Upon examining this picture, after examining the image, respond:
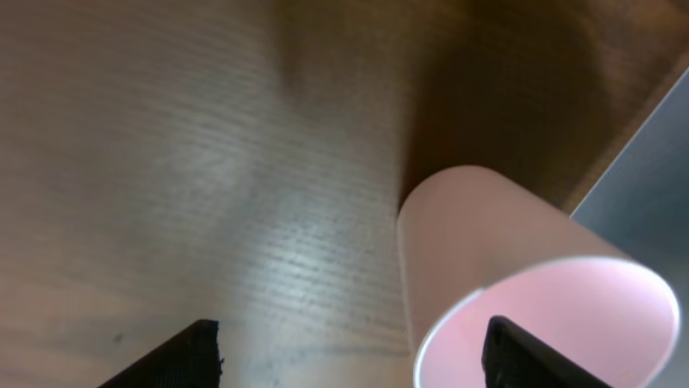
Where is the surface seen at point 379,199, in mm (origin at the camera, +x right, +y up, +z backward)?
(16, -3, -179)

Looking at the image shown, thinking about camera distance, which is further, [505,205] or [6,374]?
[6,374]

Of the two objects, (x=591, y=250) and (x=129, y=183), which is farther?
(x=129, y=183)

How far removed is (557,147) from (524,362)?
12.7cm

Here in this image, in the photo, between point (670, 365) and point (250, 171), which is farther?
point (670, 365)

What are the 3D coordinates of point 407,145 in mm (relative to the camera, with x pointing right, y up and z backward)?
(27, 21, -167)

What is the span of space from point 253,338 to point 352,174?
4.39 inches

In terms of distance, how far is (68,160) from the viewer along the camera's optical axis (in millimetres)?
159

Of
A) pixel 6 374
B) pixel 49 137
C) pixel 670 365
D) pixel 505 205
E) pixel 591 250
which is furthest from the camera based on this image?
pixel 670 365

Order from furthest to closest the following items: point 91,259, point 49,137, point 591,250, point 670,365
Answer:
point 670,365 → point 91,259 → point 49,137 → point 591,250

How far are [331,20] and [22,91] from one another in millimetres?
120

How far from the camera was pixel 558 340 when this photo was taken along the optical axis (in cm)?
13.8

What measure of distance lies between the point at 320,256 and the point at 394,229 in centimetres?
3.8

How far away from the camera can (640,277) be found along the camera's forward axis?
102mm

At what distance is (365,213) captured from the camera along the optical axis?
18.1cm

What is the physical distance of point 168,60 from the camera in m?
0.14

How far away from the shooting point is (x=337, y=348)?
221 millimetres

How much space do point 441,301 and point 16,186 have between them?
0.18 m

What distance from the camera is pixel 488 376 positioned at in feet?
0.30

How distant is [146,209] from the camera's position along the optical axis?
0.17 m

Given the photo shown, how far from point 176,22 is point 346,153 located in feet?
0.27

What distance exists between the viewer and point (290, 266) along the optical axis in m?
0.19

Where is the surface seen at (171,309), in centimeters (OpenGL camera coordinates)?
(-9.0, -6.0, -19.9)
